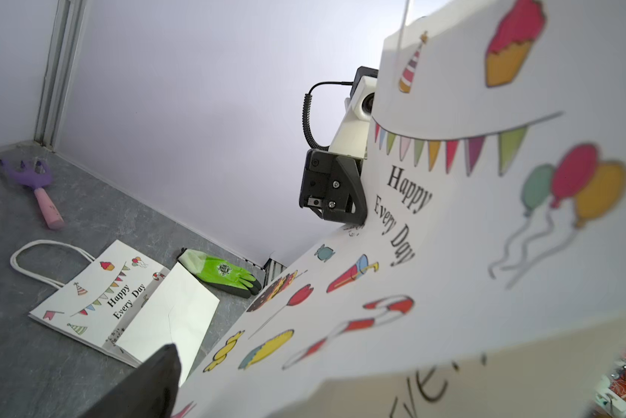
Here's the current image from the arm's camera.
The side-to-side move that centers the gripper on the bag at [449, 364] is 44 millimeters to the right.
